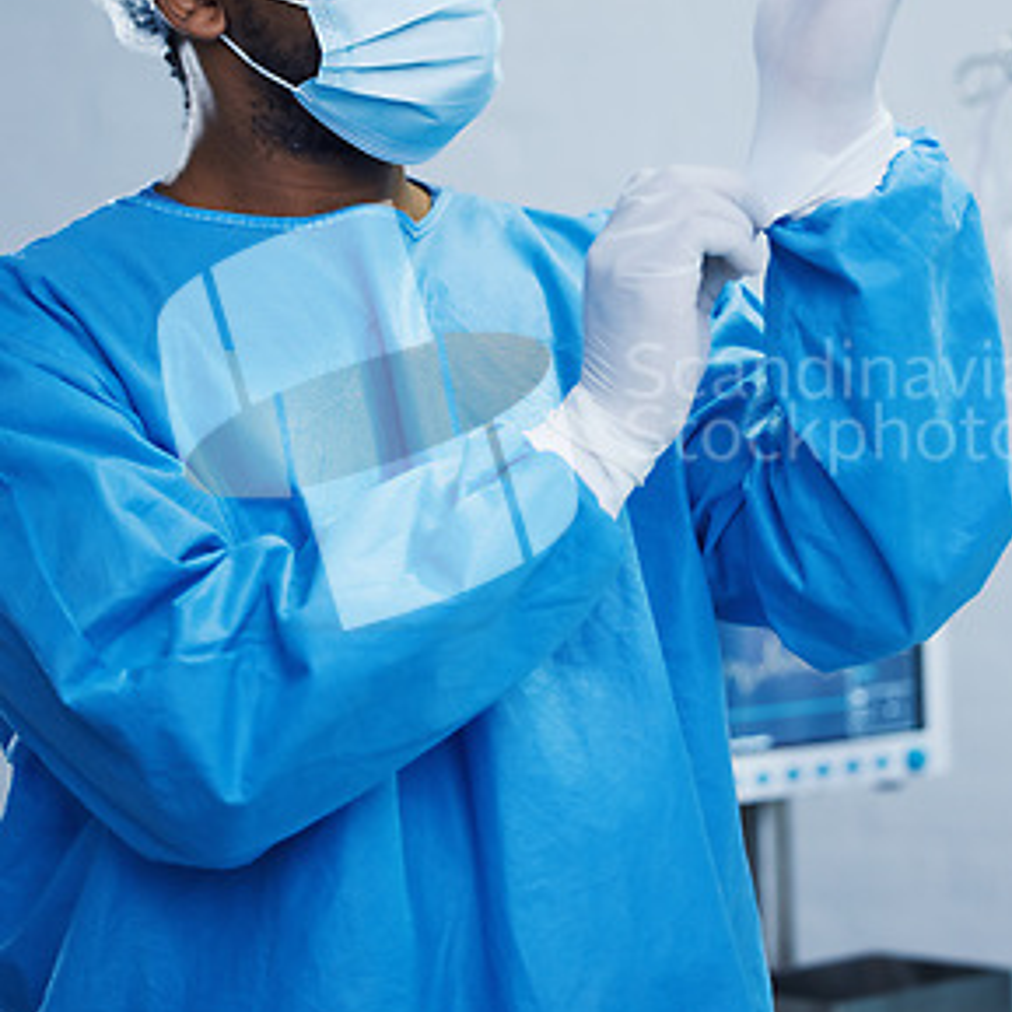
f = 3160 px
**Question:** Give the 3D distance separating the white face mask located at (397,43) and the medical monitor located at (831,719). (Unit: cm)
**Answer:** 121.5cm

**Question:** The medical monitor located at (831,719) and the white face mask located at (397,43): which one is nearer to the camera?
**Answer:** The white face mask

